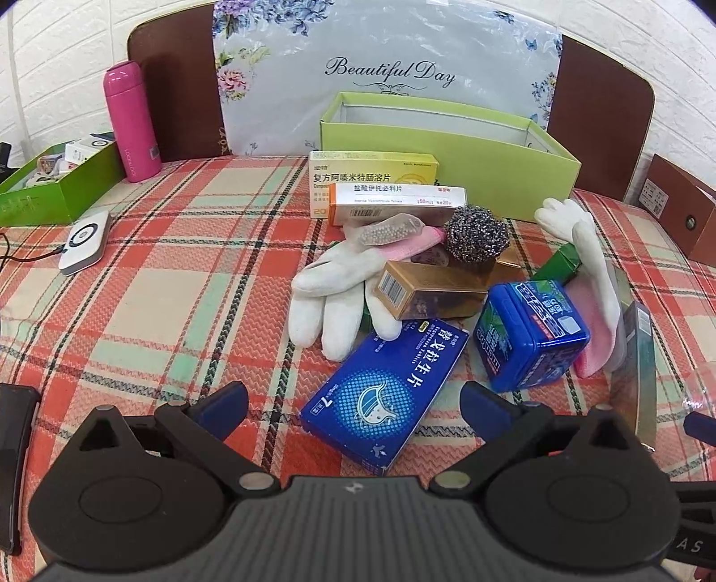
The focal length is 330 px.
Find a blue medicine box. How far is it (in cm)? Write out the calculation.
Location: (371, 405)
Edges: (349, 356), (428, 408)
Size in pixels = sqrt((428 - 349)^2 + (408 - 356)^2) = 95 px
True size ≈ 5.6 cm
Distance = focal length * true size / size in pixels = 330 * 5.6 / 95 = 19.5 cm
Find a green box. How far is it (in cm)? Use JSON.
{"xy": [508, 164], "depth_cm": 29.3}
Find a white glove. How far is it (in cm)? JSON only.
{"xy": [331, 289], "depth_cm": 21.5}
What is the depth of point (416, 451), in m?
0.17
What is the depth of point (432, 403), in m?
0.18
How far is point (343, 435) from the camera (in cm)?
16.4
